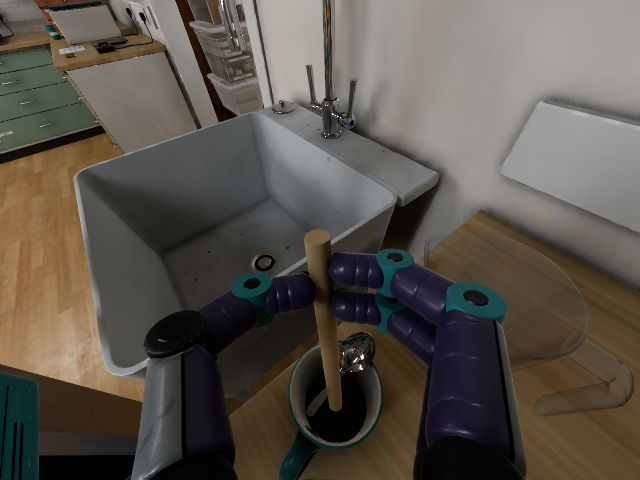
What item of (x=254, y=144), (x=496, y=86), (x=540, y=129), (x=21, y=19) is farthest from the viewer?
(x=21, y=19)

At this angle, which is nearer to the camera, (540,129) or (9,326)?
(540,129)

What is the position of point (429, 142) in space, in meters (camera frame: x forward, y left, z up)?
(0.495, -0.220, 0.196)

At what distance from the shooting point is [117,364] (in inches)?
11.41

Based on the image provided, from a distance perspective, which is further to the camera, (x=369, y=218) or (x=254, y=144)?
(x=254, y=144)

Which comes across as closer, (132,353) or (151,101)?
(132,353)

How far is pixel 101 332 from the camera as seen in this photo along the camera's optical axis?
1.016 ft

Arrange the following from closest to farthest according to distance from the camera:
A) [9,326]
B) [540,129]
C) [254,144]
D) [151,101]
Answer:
1. [540,129]
2. [254,144]
3. [9,326]
4. [151,101]

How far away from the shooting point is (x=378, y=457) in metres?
0.249

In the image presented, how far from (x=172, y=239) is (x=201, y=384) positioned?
86.4 cm

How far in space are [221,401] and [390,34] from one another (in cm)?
58.9

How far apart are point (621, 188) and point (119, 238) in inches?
34.01

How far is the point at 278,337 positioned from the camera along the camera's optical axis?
0.486m

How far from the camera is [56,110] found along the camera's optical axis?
2388mm

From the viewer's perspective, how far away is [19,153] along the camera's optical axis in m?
2.431

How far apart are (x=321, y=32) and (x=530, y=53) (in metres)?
0.441

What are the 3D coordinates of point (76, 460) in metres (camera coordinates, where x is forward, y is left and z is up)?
(0.488, 0.482, -0.437)

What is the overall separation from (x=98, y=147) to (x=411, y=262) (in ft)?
11.404

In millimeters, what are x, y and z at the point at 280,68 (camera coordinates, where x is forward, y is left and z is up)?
(769, 123, 536)

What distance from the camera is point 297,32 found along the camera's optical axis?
24.95 inches

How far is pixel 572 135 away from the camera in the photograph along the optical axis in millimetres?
312

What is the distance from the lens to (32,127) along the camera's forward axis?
7.730ft

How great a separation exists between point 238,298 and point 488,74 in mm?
475
